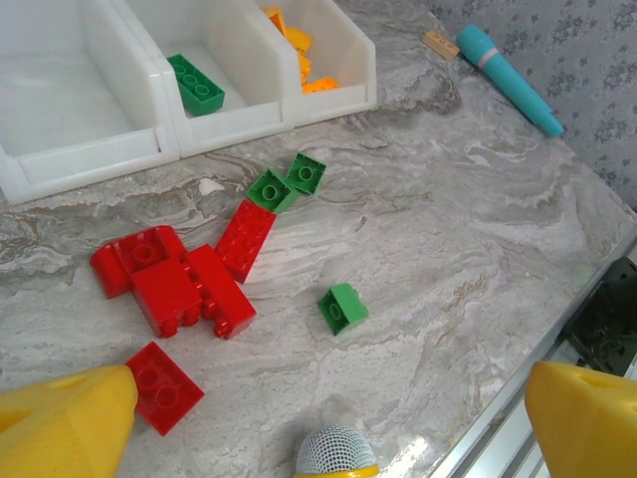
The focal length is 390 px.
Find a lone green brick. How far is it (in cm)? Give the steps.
Location: (341, 308)
Endpoints: (331, 288), (351, 324)
Apparent size = sqrt((351 - 331)^2 + (324 - 288)^2) = 41 px
Physical size: about 3.2 cm
Distance = focal length * physical size / apparent size = 390 * 3.2 / 41 = 30.4 cm
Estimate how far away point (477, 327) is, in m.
0.374
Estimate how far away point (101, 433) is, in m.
0.081
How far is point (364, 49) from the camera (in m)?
0.428
